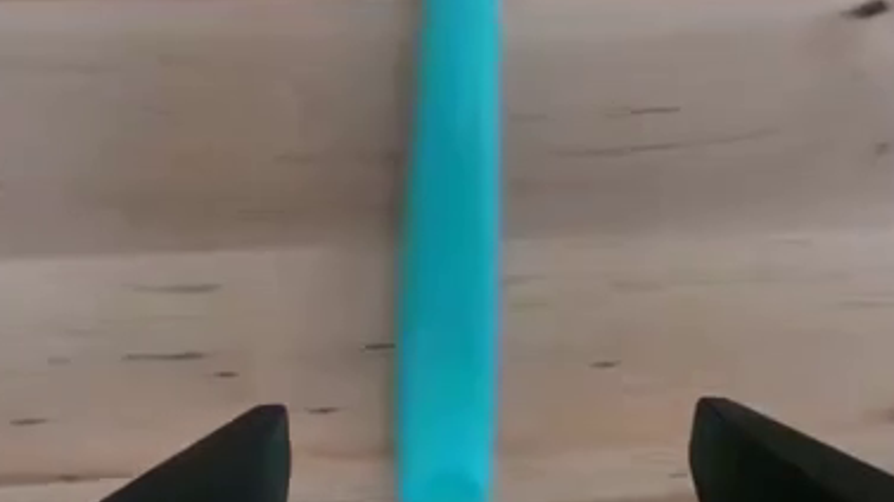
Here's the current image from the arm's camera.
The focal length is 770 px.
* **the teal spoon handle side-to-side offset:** left 0.5 cm
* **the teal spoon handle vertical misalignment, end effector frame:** up 2.8 cm
